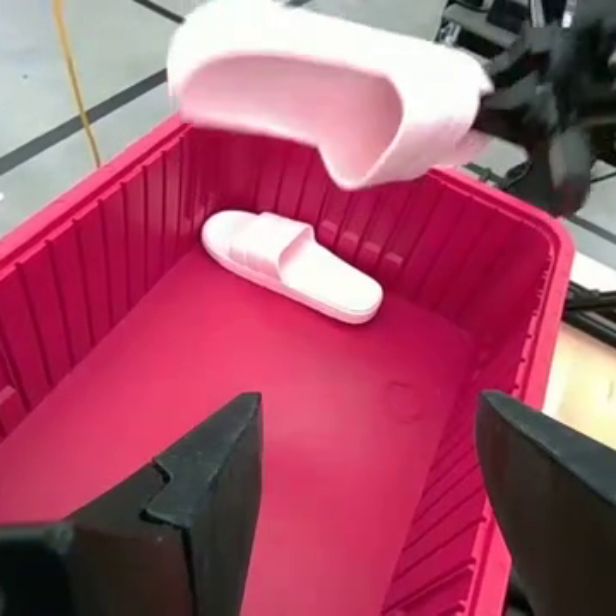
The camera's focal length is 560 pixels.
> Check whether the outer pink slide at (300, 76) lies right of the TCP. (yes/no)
No.
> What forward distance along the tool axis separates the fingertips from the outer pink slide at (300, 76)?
~28.0 centimeters.
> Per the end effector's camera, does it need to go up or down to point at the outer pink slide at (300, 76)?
Up.
